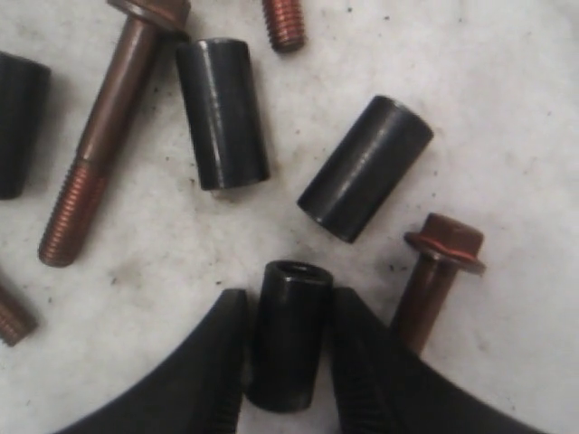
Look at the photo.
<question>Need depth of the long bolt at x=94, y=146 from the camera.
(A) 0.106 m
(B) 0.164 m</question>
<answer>(A) 0.106 m</answer>
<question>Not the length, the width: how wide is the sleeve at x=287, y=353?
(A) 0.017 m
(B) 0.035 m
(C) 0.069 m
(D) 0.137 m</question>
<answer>(A) 0.017 m</answer>
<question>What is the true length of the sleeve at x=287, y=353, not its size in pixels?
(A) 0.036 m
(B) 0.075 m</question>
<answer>(A) 0.036 m</answer>
